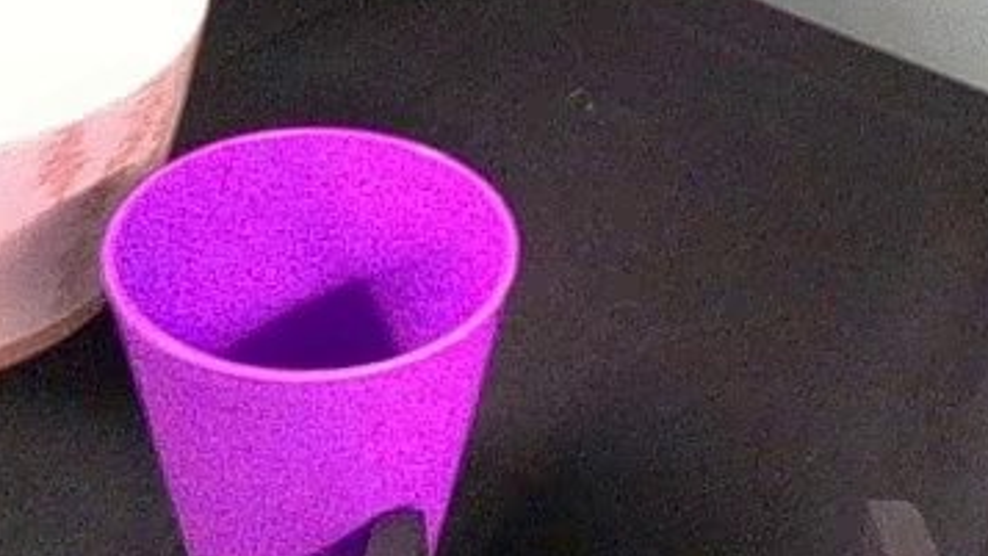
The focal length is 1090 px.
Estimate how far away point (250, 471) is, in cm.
16.3
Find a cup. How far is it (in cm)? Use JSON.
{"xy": [308, 280], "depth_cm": 21.5}
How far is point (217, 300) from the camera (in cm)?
20.5
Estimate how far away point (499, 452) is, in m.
0.255
